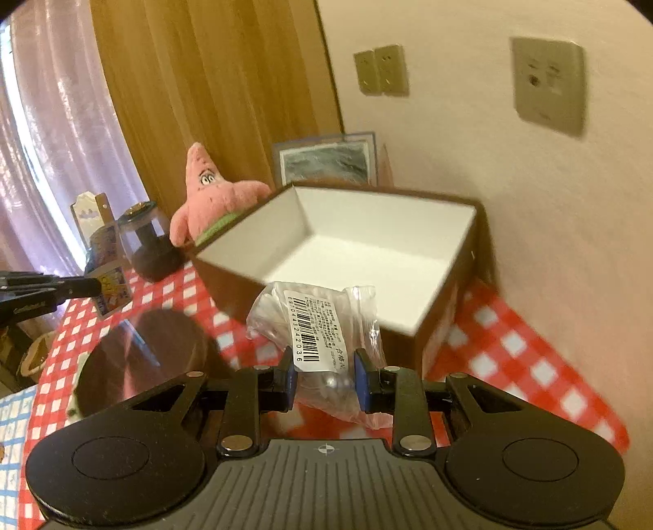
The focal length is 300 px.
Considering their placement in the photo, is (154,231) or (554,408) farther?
(154,231)

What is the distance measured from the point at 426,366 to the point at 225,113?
2.058 ft

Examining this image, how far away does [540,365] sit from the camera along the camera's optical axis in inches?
10.86

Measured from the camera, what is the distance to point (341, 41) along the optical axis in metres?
0.488

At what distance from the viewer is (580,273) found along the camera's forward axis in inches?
9.00

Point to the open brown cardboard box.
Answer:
(449, 298)

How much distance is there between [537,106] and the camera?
0.202 metres

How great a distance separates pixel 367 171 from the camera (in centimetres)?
54.4

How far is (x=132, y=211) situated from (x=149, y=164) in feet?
0.405

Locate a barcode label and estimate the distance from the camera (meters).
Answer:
(323, 338), 0.136 meters

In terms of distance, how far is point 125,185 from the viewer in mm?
1266

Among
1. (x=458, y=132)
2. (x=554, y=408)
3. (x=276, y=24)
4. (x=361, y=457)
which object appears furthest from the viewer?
(x=276, y=24)

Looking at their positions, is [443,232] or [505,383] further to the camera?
[443,232]

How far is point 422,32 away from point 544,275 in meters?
0.349

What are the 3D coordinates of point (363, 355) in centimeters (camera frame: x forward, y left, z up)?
(12.1, -1.6, -3.0)

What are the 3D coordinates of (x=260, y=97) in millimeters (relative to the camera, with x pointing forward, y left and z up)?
(580, 142, 411)

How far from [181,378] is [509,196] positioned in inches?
14.29

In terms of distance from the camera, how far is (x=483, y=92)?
0.262 metres

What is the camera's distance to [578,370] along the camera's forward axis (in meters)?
0.250
